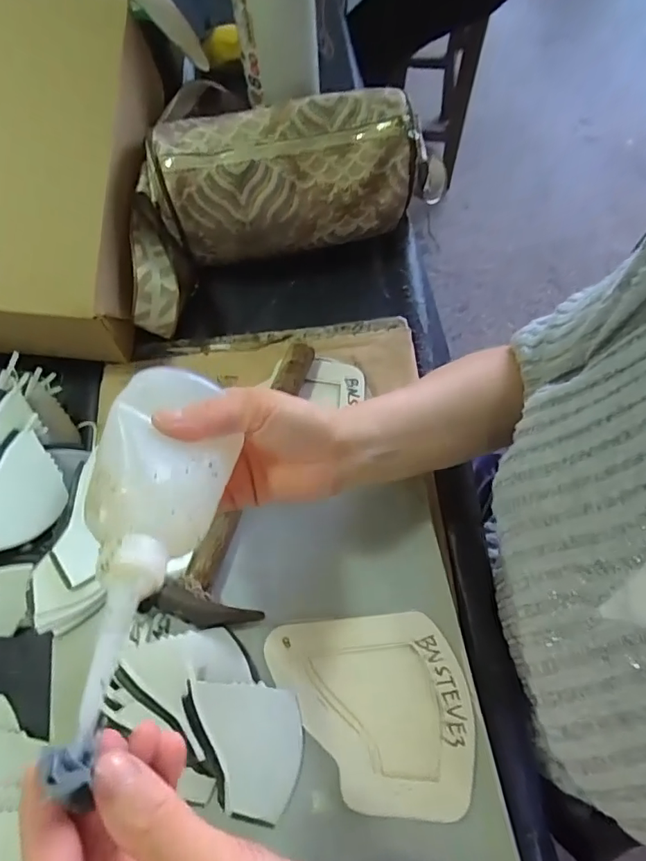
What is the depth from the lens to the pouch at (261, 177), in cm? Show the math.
Opposite edges: (137, 191), (418, 147)
True size across the line of sight ~ 25.9 cm
Size in pixels = sqrt((418 - 137)**2 + (191 - 147)**2) = 284 px
Focal length ~ 510 px
Distance = focal length * true size / size in pixels = 510 * 25.9 / 284 = 46.5 cm
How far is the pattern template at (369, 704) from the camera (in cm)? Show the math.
Opposite edges: (274, 683), (467, 683)
True size across the line of sight ~ 12.8 cm
Size in pixels = 467 - 274 = 193 px
Distance = focal length * true size / size in pixels = 510 * 12.8 / 193 = 33.8 cm
